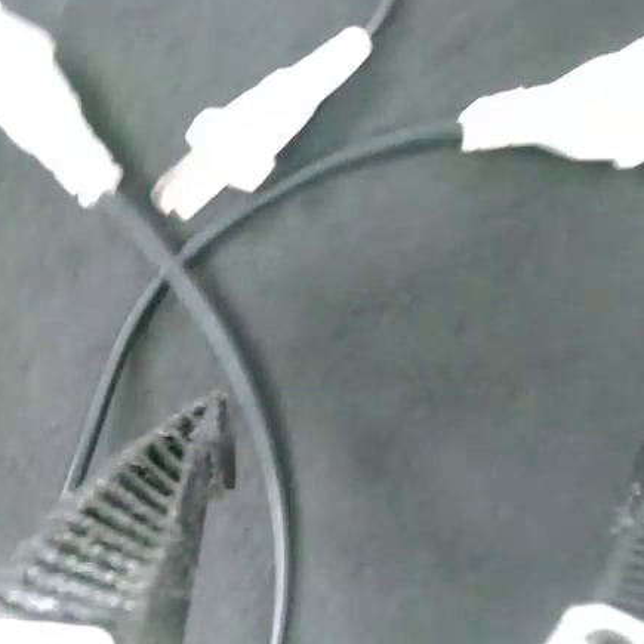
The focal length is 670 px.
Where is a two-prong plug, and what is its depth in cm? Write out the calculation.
Position in the image: (589, 108)
Edges: (585, 63), (624, 168)
Apparent span = √((624 - 585)² + (168 - 63)²) = 112 px
True span ≈ 2.6 cm
Depth = focal length · true span / apparent span = 670 · 2.6 / 112 = 15.6 cm
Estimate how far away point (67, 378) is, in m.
0.157
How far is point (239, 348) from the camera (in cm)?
15.8
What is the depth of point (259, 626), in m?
0.154
